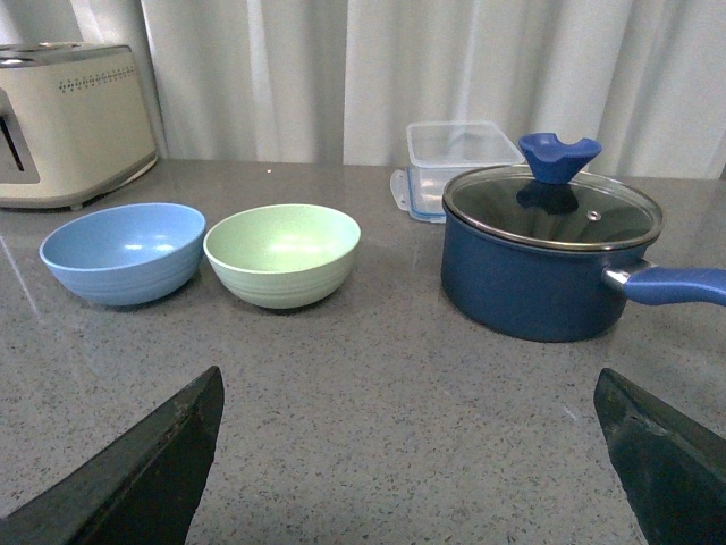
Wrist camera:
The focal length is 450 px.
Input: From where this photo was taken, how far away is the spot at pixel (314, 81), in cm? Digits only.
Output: 68.8
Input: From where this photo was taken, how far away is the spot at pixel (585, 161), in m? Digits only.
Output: 0.327
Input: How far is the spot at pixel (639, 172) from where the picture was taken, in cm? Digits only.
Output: 71.0
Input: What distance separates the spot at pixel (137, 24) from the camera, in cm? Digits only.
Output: 67.0
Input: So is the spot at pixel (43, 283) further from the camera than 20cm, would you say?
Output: Yes
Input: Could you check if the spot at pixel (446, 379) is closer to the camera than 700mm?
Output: Yes
